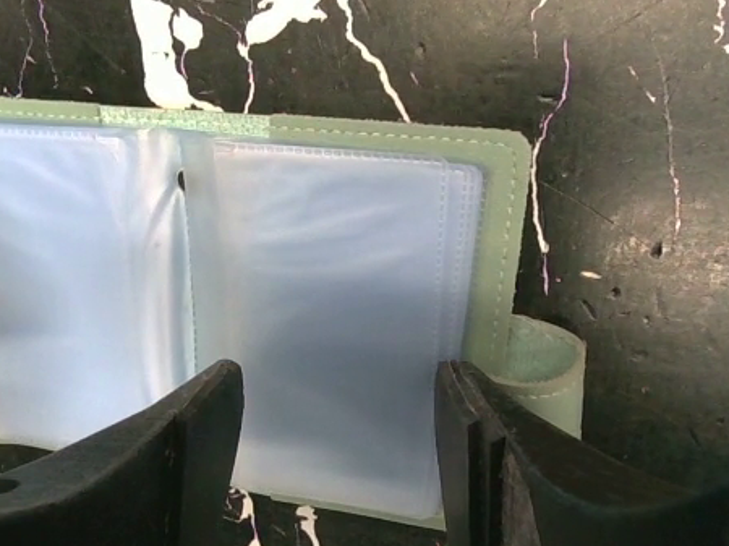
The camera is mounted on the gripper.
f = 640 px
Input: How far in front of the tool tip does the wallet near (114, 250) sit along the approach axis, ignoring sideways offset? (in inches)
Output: 1.2 in
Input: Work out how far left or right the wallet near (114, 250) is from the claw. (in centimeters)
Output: left: 5.7 cm
